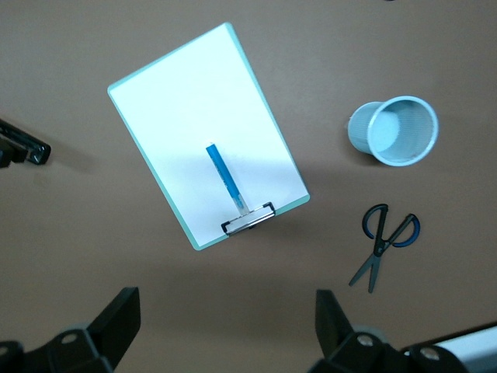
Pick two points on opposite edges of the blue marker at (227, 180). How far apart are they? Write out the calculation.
Actual size ≈ 12.8 cm
Endpoints: (209, 145), (245, 213)
Size in the image = √((245 − 209)² + (213 − 145)²) = 77 px
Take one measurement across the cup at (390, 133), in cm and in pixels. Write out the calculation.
Actual size ≈ 11.6 cm
Endpoints: (351, 141), (437, 124)
Size in the image = √((437 − 351)² + (141 − 124)²) = 88 px
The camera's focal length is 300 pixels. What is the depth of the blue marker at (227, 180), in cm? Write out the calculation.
Distance = focal length × actual size ÷ size in the image = 300 × 12.8 ÷ 77 = 49.9 cm
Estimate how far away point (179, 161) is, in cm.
50.1
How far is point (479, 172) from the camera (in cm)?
48.6
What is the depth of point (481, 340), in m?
0.525
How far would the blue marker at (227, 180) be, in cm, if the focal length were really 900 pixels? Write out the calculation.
Distance = focal length × actual size ÷ size in the image = 900 × 12.8 ÷ 77 = 149.6 cm
